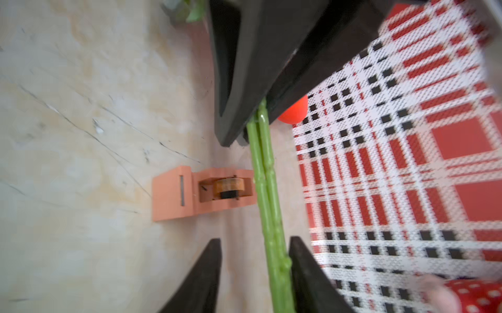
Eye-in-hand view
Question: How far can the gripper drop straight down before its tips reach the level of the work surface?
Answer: 5 in.

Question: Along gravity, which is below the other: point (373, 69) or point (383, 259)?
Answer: Point (383, 259).

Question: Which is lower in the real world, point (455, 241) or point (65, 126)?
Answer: Point (65, 126).

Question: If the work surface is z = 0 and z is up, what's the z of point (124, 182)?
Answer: 0 in.

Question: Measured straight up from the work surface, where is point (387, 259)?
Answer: 6 in.

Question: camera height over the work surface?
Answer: 8 in.

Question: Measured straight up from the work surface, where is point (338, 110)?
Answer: 5 in.

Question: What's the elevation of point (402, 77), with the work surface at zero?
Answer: 11 in.

